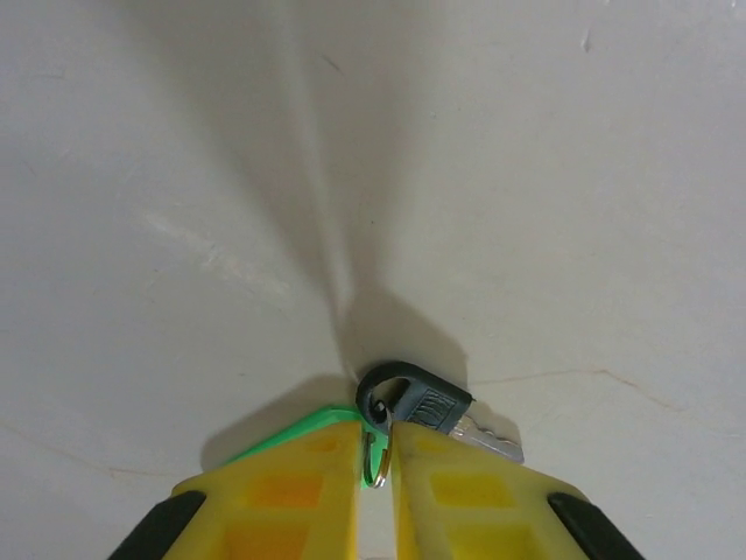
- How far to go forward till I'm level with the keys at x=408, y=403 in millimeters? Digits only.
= 7
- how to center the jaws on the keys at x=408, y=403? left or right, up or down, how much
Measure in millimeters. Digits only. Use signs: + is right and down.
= [+7, -5]
